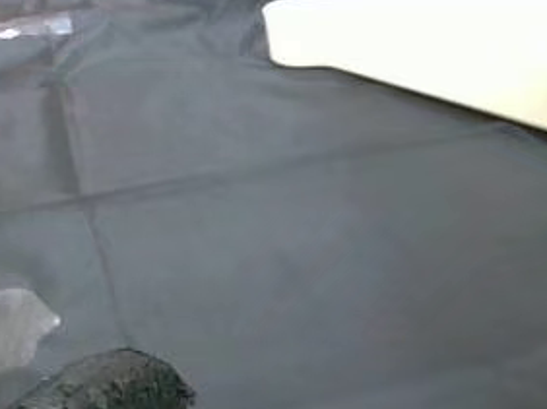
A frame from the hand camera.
Let me know the depth of the spot at (57, 33).

688 millimetres

Let me know the depth of the spot at (381, 280).

325 millimetres

Let me know the depth of the spot at (305, 97).

522 millimetres

Let me know the depth of the spot at (245, 157).

447 millimetres

Let me know the depth of the spot at (346, 20).

547 millimetres

Let me know the depth of the spot at (532, 177).

394 millimetres

What's the straight distance from the spot at (57, 33) over to the spot at (381, 280)?

456 millimetres

